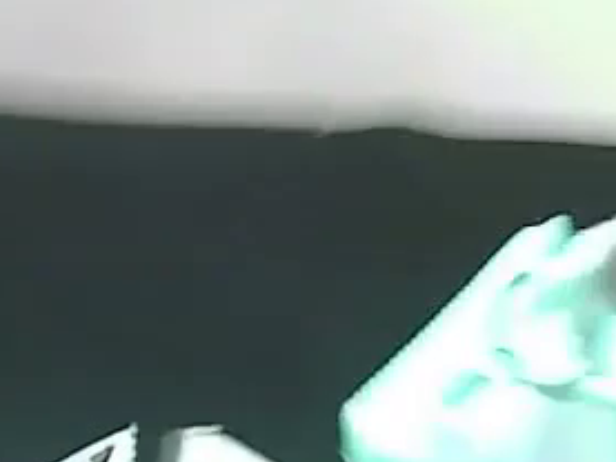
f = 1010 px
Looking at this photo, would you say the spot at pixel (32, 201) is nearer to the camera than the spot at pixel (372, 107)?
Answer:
Yes
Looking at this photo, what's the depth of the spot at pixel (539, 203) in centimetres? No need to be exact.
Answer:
49 cm
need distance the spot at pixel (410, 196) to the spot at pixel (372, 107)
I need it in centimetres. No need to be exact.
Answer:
9 cm
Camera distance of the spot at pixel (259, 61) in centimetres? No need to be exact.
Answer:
59 cm
